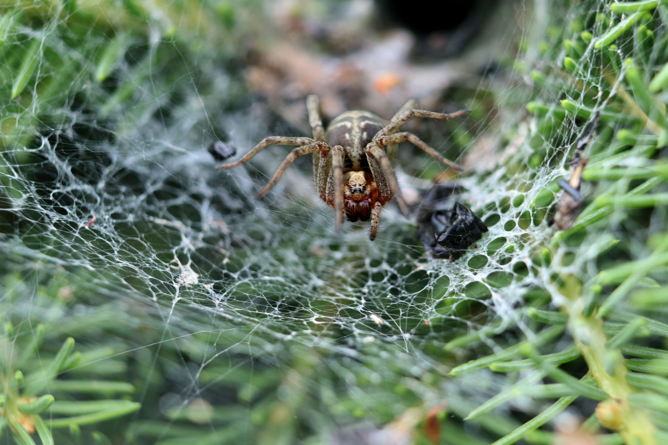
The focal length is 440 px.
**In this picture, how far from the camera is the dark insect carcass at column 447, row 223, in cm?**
5.9

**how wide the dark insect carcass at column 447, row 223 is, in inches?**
0.3

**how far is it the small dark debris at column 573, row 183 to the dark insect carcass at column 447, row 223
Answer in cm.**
1.6

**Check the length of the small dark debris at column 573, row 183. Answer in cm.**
1.3

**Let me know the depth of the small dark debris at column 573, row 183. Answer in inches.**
1.9

